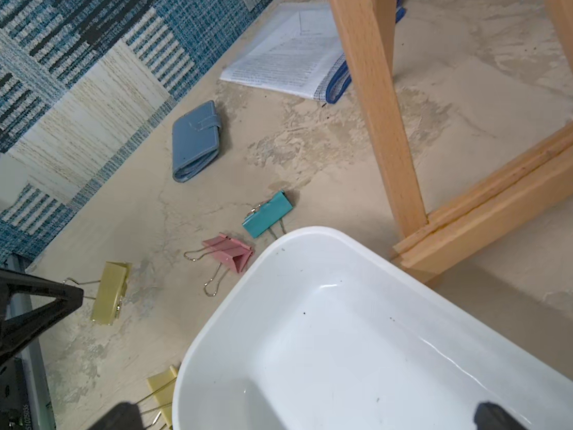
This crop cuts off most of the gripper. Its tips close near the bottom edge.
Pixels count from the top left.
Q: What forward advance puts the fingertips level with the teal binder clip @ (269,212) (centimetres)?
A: 25.9 centimetres
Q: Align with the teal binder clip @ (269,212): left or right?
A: left
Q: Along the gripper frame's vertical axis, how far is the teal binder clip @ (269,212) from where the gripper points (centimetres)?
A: 5.7 centimetres down
